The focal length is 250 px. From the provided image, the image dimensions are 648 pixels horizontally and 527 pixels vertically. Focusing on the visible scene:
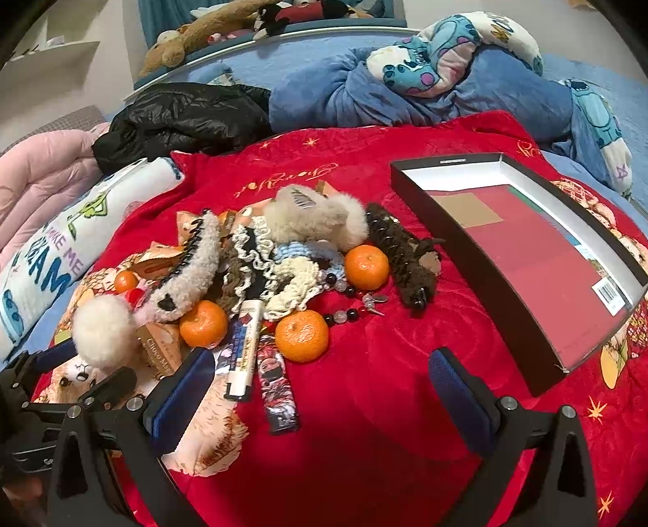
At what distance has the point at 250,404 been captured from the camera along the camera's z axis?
14.6 cm

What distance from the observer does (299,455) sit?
11.5cm

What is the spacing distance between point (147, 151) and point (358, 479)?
0.87 meters

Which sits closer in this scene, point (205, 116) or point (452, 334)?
point (452, 334)

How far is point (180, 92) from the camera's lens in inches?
22.96

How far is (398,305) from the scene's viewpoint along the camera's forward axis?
0.19m

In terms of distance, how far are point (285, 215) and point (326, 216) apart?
46 millimetres

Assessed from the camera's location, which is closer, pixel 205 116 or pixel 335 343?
pixel 335 343

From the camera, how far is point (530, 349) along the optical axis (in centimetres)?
11.3

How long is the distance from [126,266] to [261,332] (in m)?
0.23

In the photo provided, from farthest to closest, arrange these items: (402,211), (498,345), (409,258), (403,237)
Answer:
1. (402,211)
2. (403,237)
3. (409,258)
4. (498,345)

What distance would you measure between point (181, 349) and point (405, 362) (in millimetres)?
167

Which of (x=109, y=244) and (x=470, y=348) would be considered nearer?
(x=470, y=348)

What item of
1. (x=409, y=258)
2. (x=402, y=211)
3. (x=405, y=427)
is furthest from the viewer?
(x=402, y=211)

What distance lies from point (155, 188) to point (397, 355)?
1.666 ft

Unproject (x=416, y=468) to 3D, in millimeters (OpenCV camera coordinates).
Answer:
(51, 110, 97)

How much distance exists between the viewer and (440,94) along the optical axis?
538 millimetres

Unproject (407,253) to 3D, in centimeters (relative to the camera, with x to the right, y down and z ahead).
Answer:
(6.8, -0.8, 20.0)

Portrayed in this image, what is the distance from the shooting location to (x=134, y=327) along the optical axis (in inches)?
5.54

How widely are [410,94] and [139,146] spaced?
0.93 metres

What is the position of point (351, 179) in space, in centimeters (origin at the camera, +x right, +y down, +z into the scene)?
(4.4, -13.2, 38.1)

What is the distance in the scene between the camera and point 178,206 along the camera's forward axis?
41.2cm

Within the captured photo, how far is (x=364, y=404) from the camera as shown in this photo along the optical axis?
134mm
